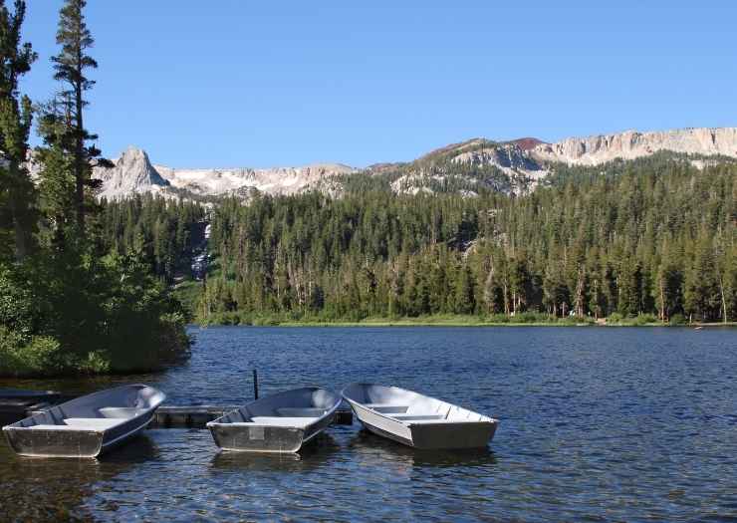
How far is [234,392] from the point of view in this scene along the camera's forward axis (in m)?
48.7

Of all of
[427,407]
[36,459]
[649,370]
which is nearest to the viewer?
[36,459]

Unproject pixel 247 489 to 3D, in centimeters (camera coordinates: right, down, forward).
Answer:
(-395, 745, 2322)

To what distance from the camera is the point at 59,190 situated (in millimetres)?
67125

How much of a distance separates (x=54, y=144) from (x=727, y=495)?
58.8 m

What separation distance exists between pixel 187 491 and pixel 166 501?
121 cm

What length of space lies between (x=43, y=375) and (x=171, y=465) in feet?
101

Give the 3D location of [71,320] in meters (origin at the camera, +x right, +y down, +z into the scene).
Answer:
(-22.56, 4.46, 53.94)

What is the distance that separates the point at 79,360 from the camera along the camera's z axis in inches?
2137

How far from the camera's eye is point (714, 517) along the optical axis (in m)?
20.2

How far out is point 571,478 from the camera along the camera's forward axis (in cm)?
2466

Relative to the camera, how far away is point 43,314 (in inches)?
2077

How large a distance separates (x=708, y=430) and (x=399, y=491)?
61.9 ft

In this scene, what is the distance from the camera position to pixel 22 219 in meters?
55.3

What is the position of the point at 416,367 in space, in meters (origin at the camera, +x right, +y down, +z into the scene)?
(4.67, 10.20, 68.69)

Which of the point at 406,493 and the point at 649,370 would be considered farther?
the point at 649,370

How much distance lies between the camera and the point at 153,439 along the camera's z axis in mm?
31766

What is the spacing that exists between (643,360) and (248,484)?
60.6 metres

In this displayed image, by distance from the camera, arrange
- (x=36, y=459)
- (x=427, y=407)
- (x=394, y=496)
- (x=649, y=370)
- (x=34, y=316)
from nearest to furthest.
(x=394, y=496) → (x=36, y=459) → (x=427, y=407) → (x=34, y=316) → (x=649, y=370)

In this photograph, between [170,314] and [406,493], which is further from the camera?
[170,314]

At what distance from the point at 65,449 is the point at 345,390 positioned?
42.7 ft

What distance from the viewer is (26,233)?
186 feet

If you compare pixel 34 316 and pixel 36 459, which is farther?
pixel 34 316
